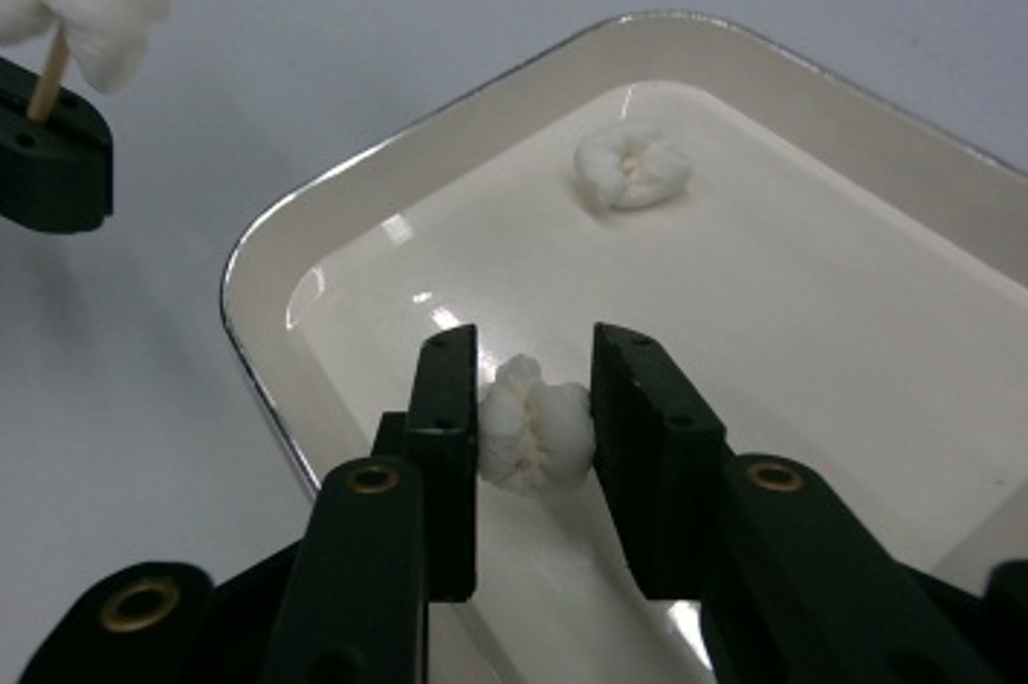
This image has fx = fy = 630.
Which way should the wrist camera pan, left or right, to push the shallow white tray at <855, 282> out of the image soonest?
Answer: left
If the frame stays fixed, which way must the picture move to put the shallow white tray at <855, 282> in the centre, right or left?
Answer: left
